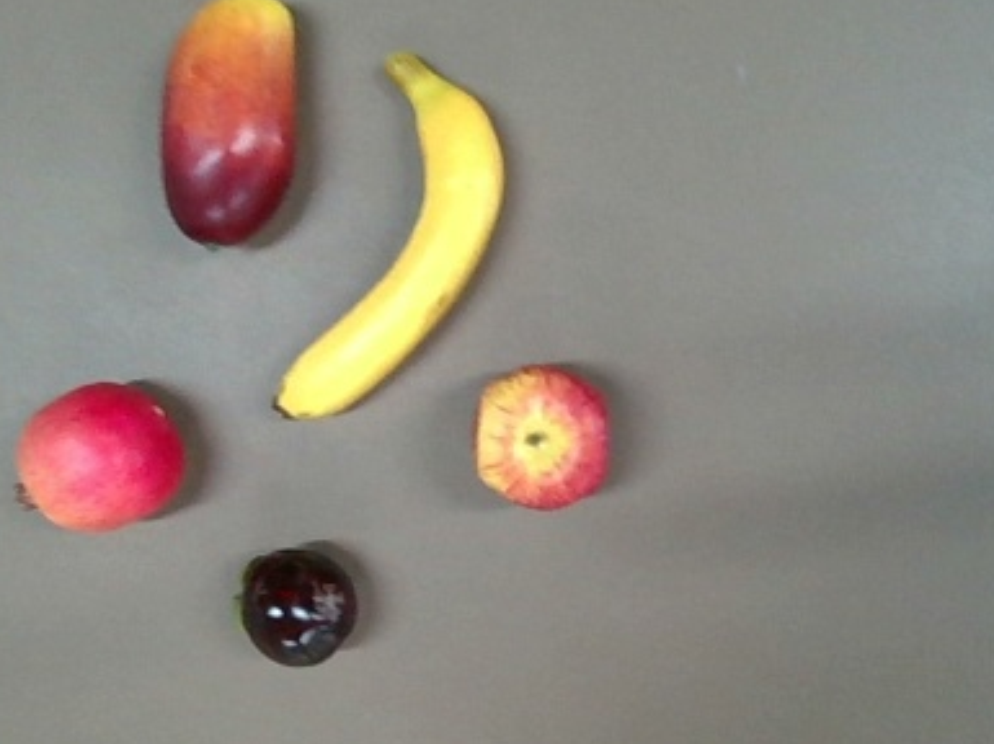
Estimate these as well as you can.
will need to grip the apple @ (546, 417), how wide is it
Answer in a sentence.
My estimate is 0.062 m.
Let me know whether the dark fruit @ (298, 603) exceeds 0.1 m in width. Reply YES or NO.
NO
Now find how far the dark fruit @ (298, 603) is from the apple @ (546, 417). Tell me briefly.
Looks like 0.156 m.
